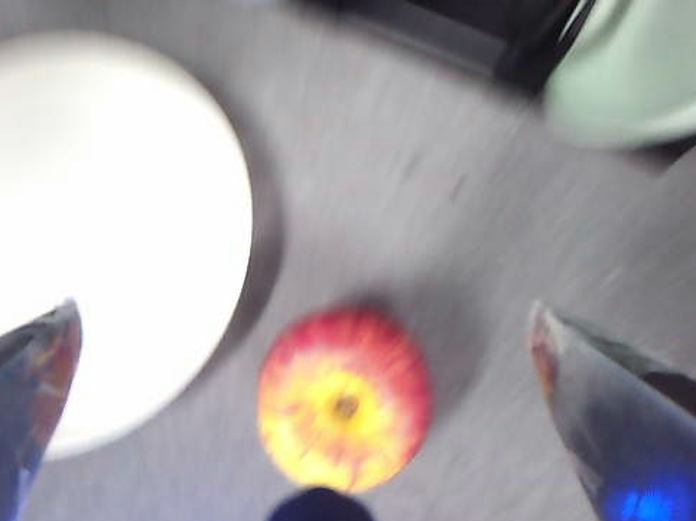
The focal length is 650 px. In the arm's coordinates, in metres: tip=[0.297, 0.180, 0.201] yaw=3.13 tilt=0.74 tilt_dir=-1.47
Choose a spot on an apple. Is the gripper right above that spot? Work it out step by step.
Apple: at (345, 404)
Spot straight below the gripper: (337, 375)
Error right in the image ≈ 0.003 m
Error up in the image ≈ -0.010 m
Image right, in the arm's axes = (cos(yaw), sin(yaw)) = (cos(3.13), sin(3.13)) = (-1.000, 0.012)
Image up, in the arm's axes = (-sin(yaw), cos(yaw)) = (-0.012, -1.000)
Move = error right × image right + error up × image up = 0.003 × (-1.000, 0.012) + (-0.010) × (-0.012, -1.000) = (-0.003, 0.010) m
Target = tip + move = (0.297, 0.180) + (-0.003, 0.010) = (0.294, 0.190) m
Distance to move = √((-0.003)² + 0.010²) = 0.010 m
Lined up (within 0.02 m)? 0.010 < 0.02, so yes
